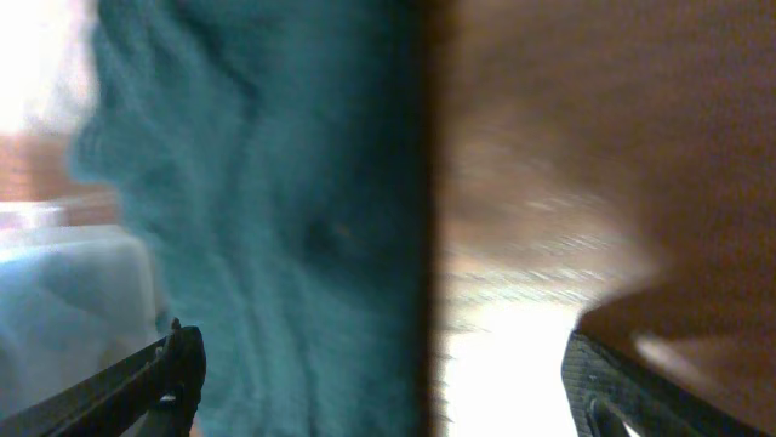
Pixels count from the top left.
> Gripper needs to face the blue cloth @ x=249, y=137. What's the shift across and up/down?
Left 5cm, then up 4cm
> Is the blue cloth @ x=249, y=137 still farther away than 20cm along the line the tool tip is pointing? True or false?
False
